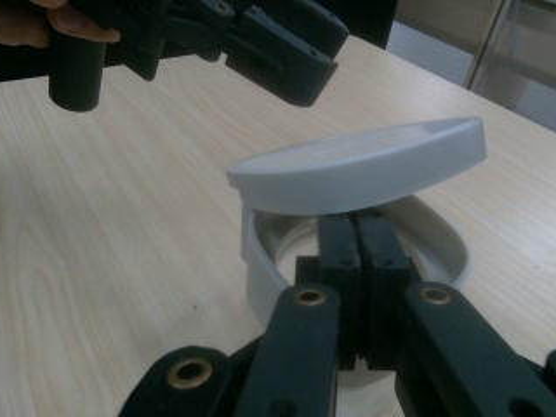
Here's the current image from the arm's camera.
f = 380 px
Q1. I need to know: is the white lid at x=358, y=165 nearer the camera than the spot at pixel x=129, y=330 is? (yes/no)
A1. Yes.

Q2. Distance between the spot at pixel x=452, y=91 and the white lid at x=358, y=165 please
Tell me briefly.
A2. 49.2 cm

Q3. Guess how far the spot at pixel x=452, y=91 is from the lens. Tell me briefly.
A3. The camera is 50.5 cm from the spot at pixel x=452, y=91.

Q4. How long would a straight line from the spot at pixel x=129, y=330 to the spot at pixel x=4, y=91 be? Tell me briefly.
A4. About 34.0 cm.

